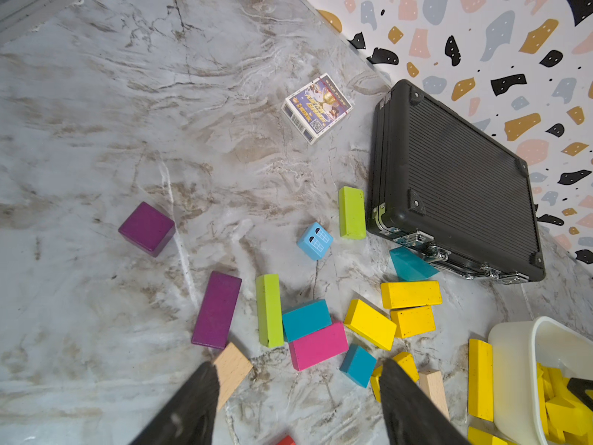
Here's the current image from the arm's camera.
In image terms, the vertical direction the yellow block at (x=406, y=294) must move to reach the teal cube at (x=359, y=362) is down.
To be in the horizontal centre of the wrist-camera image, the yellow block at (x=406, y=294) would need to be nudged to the left.
